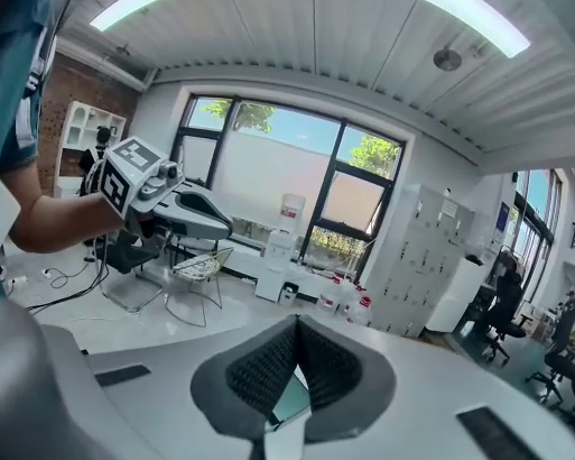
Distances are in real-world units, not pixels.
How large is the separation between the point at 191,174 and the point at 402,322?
5.94 metres

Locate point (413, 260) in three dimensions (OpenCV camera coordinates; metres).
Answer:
(2.148, 0.540, 2.457)

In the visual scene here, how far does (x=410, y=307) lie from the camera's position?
2.58 m

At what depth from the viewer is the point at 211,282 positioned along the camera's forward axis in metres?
3.21

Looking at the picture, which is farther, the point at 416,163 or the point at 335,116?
the point at 335,116

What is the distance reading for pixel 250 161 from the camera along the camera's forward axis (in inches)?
147.90

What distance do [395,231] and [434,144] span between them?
7.264 ft

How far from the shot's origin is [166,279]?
276.3 cm

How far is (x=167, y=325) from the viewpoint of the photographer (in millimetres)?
1890

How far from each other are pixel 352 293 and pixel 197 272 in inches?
106.91

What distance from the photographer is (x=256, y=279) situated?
3.58 metres

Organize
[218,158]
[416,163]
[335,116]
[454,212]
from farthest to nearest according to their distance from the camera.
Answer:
1. [218,158]
2. [335,116]
3. [416,163]
4. [454,212]

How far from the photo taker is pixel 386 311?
2.65m

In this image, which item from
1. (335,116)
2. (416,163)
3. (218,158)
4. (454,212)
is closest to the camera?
(454,212)

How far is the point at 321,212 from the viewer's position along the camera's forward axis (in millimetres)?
3658

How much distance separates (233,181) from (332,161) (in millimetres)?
2326

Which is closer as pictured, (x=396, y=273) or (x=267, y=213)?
(x=396, y=273)

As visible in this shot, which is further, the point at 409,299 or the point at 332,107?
the point at 332,107

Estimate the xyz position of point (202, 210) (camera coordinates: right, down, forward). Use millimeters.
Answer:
(-182, -41, 342)

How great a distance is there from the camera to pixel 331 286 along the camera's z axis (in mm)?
3134

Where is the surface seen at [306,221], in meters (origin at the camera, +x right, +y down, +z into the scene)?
(0.429, -0.189, 3.777)

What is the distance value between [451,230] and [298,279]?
10.165 ft

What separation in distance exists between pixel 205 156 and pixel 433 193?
4982mm
